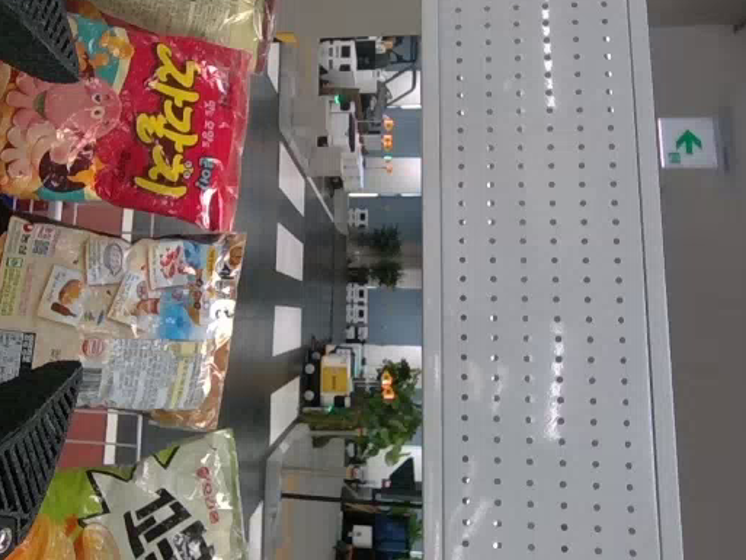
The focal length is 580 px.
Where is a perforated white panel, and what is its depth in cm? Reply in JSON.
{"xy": [547, 223], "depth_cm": 47.1}
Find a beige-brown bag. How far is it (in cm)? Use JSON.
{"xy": [103, 326], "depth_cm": 44.4}
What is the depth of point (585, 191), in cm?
47.0
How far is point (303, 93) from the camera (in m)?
6.829
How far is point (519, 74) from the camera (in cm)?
49.3
